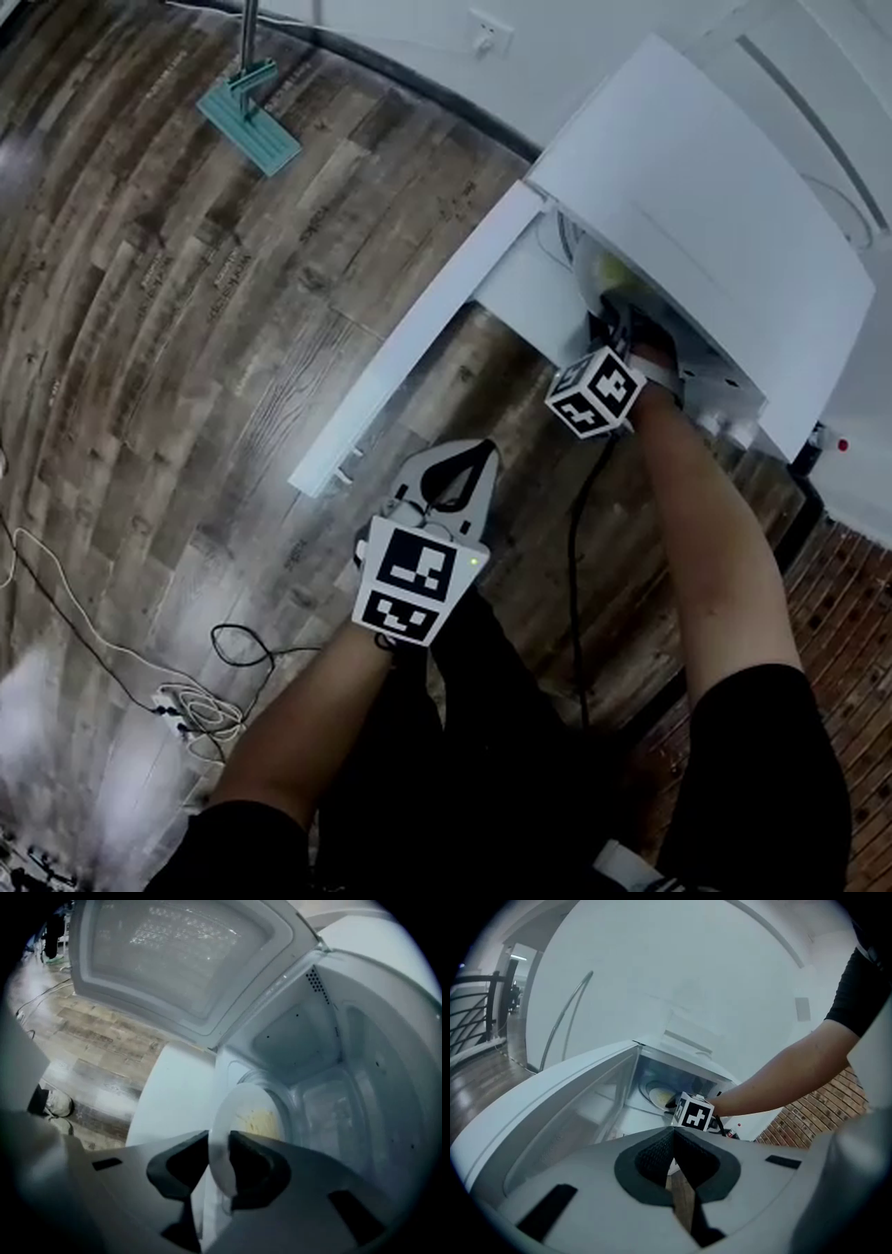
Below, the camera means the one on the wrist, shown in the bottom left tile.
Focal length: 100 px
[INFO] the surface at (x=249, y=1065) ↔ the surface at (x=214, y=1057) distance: 7.5 cm
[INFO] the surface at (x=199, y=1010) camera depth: 14.2 cm
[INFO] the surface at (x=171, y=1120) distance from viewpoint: 13.1 cm
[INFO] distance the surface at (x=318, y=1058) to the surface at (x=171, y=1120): 30.9 cm
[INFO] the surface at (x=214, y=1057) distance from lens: 21.7 cm
